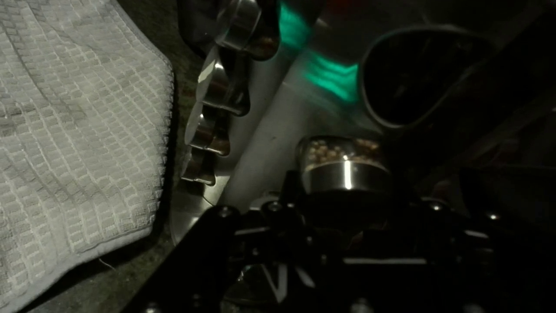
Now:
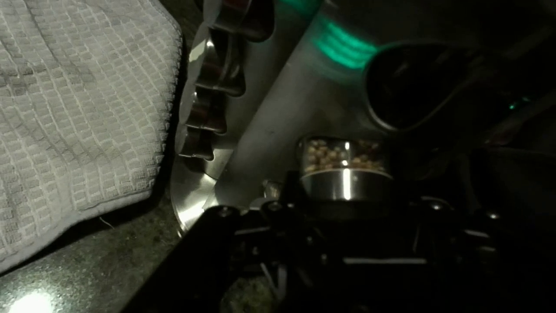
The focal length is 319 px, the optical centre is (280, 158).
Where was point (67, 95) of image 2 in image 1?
[58, 134]
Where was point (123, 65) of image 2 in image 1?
[115, 101]
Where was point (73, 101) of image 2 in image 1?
[65, 139]
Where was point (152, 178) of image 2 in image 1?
[152, 213]
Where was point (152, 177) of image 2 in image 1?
[152, 213]
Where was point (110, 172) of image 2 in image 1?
[108, 211]
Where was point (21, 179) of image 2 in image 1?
[10, 224]
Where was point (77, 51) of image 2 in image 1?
[67, 89]
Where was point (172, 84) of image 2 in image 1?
[167, 118]
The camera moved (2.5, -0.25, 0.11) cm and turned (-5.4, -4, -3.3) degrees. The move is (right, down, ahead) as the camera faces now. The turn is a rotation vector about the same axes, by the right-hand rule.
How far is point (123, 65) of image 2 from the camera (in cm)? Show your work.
Match in image 1: (115, 101)
Lens distortion: small
Without the rotation = (115, 101) rotated by (5.4, 4, 3.3) degrees = (143, 63)
Parallax in x = 143 - 123 = 20 px
Pixels from centre = 143 - 280 = -137 px
Depth = (focal length * move right - pixels from centre * move ahead) / parallax = (319 * 2.5 - (-137) * 0.11) / 20 = (797.5 - (-15.07)) / 20 = 812.57 / 20 = 40.6 cm
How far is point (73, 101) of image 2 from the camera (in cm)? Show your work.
Match in image 1: (65, 139)
Lens distortion: small
Without the rotation = (65, 139) rotated by (5.4, 4, 3.3) degrees = (96, 99)
Parallax in x = 96 - 73 = 23 px
Pixels from centre = 96 - 280 = -184 px
Depth = (focal length * move right - pixels from centre * move ahead) / parallax = (319 * 2.5 - (-184) * 0.11) / 23 = (797.5 - (-20.24)) / 23 = 817.74 / 23 = 35.6 cm
